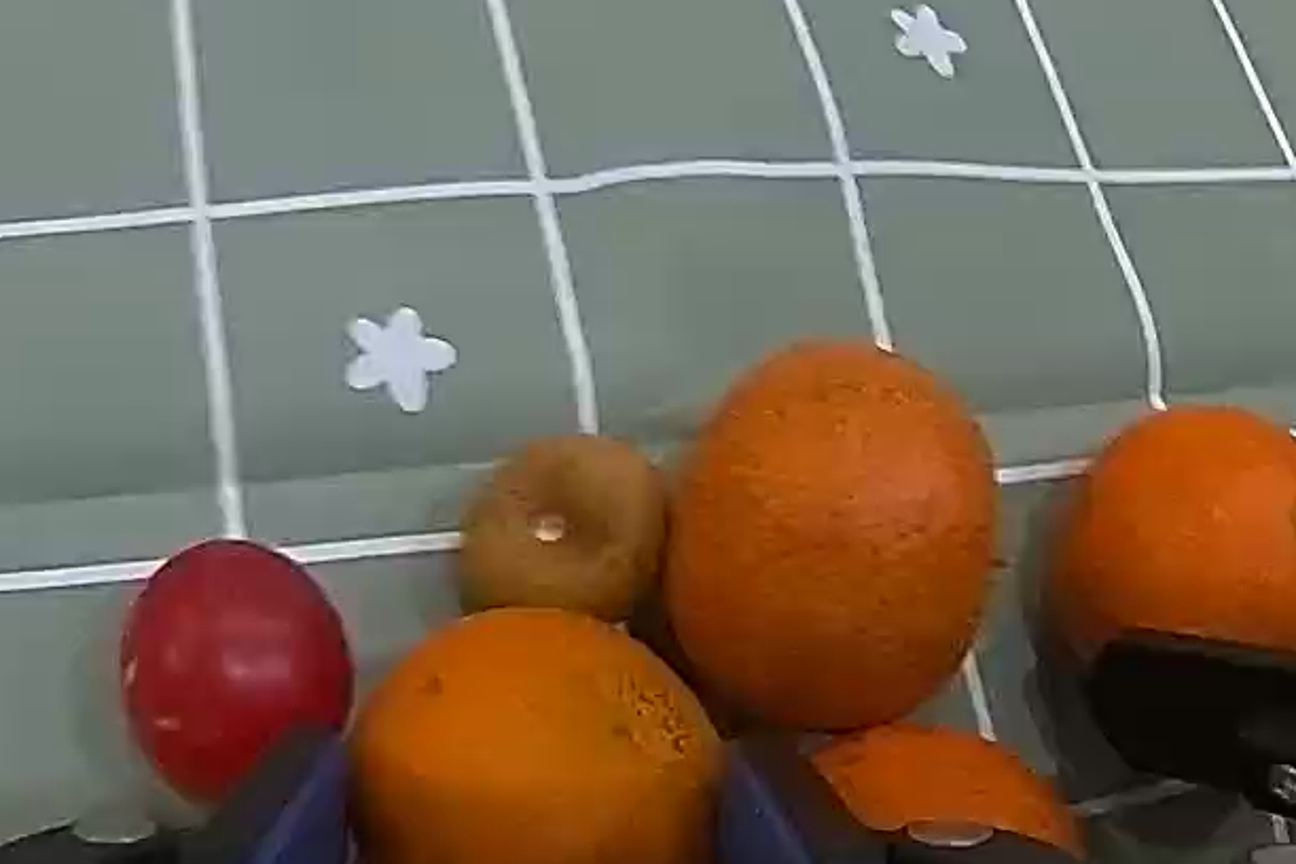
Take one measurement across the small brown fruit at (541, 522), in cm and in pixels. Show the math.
Real size ≈ 2.4 cm
Endpoints: (464, 517), (665, 532)
Size in the image = √((665 - 464)² + (532 - 517)²) = 202 px
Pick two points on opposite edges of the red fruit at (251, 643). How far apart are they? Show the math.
Real size ≈ 2.6 cm
Endpoints: (125, 715), (328, 600)
Size in the image = √((328 - 125)² + (715 - 600)²) = 233 px
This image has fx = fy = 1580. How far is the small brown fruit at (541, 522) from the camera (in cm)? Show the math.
Depth = focal length · real size / size in the image = 1580 · 2.4 / 202 = 18.8 cm
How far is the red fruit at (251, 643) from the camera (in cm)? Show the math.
Depth = focal length · real size / size in the image = 1580 · 2.6 / 233 = 17.6 cm
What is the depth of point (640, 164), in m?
0.227
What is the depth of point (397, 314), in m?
0.207
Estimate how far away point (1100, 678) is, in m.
0.189
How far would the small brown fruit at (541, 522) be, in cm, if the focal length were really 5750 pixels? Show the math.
Depth = focal length · real size / size in the image = 5750 · 2.4 / 202 = 68.3 cm
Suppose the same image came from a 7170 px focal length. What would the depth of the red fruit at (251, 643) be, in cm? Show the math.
Depth = focal length · real size / size in the image = 7170 · 2.6 / 233 = 80.0 cm
